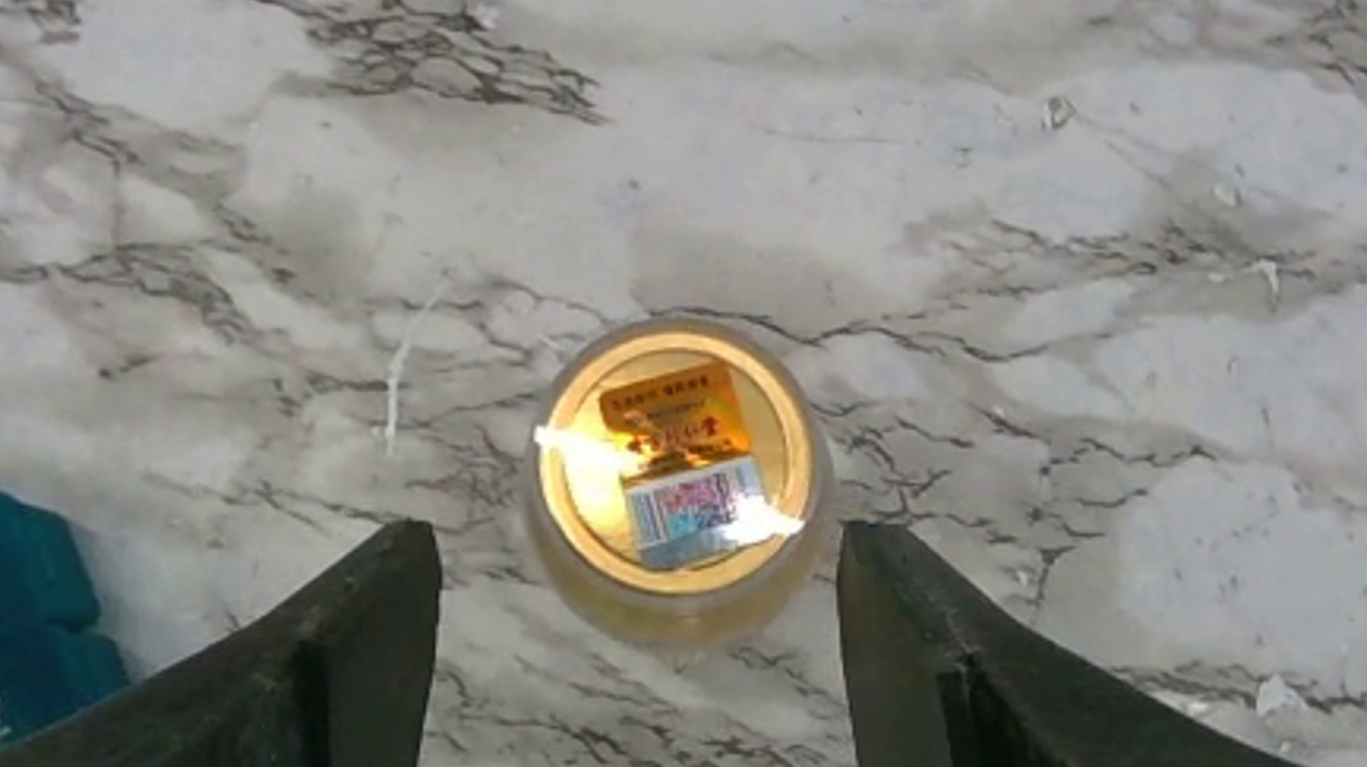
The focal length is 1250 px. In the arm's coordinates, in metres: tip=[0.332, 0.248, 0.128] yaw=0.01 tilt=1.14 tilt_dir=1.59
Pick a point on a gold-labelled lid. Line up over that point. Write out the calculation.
Gold-labelled lid: at (585, 468)
Where the gripper would land: (642, 561)
Error right in the picture: about -0.008 m
Error up in the picture: about 0.012 m
Picture right, in the arm's axes = (cos(yaw), sin(yaw)) = (cos(0.01), sin(0.01)) = (1.000, 0.010)
Picture up, in the arm's axes = (-sin(yaw), cos(yaw)) = (-0.010, 1.000)
Move = error right * picture right + error up * picture up = -0.008 * (1.000, 0.010) + 0.012 * (-0.010, 1.000) = (-0.008, 0.012) m
Target = tip + move = (0.332, 0.248) + (-0.008, 0.012) = (0.324, 0.260) m
Length of the move = sqrt((-0.008)^2 + 0.012^2) = 0.014 m
Lined up before the move (within 0.02 m)? 0.014 < 0.02, so yes
